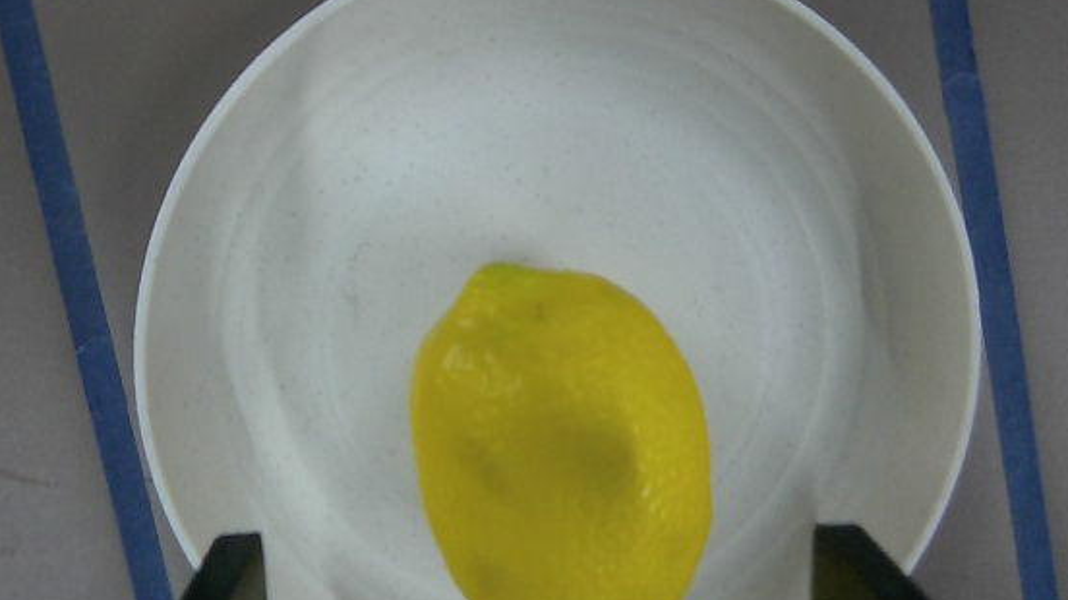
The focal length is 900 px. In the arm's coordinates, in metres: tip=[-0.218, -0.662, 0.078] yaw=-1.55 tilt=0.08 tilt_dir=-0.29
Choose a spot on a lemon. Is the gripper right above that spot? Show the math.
Lemon: pixel (560, 426)
Spot straight below the gripper: (527, 526)
Gap right in the picture ≈ 0.007 m
Gap up in the picture ≈ 0.019 m
Picture right, in the arm's axes = (cos(yaw), sin(yaw)) = (cos(-1.55), sin(-1.55)) = (0.021, -1.000)
Picture up, in the arm's axes = (-sin(yaw), cos(yaw)) = (1.000, 0.021)
Move = gap right × picture right + gap up × picture up = 0.007 × (0.021, -1.000) + 0.019 × (1.000, 0.021) = (0.019, -0.007) m
New position = tip + move = (-0.218, -0.662) + (0.019, -0.007) = (-0.199, -0.669) m
Distance to move = √(0.019² + (-0.007)²) = 0.02025 m
Lined up (within 0.02 m)? 0.02025 ≥ 0.02, so no
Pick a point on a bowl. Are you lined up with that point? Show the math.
Bowl: pixel (610, 107)
Spot straight below the gripper: (527, 526)
Gap right in the picture ≈ 0.028 m
Gap up in the picture ≈ 0.085 m
Picture right, in the arm's axes = (cos(yaw), sin(yaw)) = (cos(-1.55), sin(-1.55)) = (0.021, -1.000)
Picture up, in the arm's axes = (-sin(yaw), cos(yaw)) = (1.000, 0.021)
Move = gap right × picture right + gap up × picture up = 0.028 × (0.021, -1.000) + 0.085 × (1.000, 0.021) = (0.086, -0.026) m
New position = tip + move = (-0.218, -0.662) + (0.086, -0.026) = (-0.132, -0.688) m
Distance to move = √(0.086² + (-0.026)²) = 0.090 m
Lined up (within 0.02 m)? 0.090 ≥ 0.02, so no
